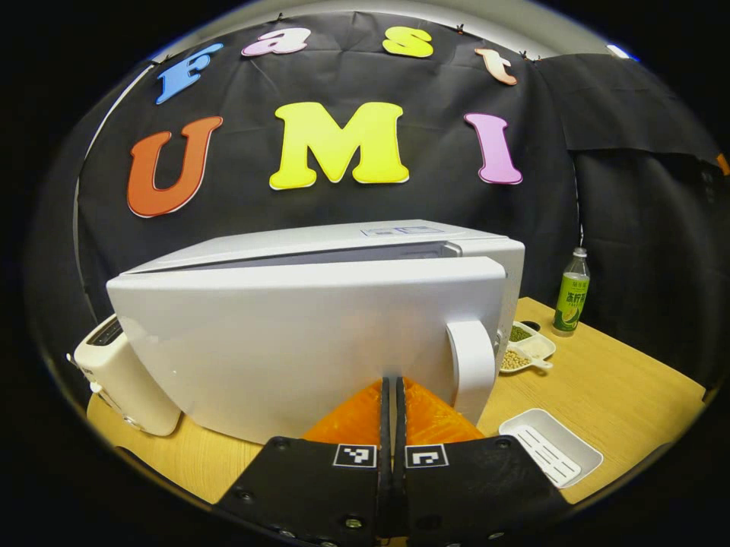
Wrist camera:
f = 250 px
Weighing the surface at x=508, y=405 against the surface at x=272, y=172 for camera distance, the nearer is the surface at x=508, y=405.
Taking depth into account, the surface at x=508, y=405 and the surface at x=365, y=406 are 26.4 cm apart.
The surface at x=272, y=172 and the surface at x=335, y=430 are 57.3 cm apart.
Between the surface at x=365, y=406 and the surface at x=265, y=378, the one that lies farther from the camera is the surface at x=265, y=378.
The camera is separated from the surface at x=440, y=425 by 8.0 cm.
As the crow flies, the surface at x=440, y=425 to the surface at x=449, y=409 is 1.6 cm.
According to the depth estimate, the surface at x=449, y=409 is 9.4 cm from the camera.
